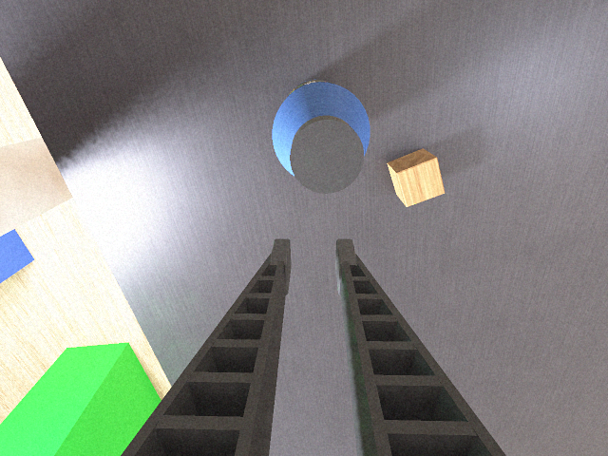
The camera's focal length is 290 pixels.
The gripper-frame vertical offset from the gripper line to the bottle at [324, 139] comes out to 1.7 in up.
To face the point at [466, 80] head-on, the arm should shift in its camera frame up.
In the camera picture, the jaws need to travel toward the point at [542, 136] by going up.
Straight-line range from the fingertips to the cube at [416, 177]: 6.4 in.
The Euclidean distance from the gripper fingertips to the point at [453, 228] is 9.5 in.
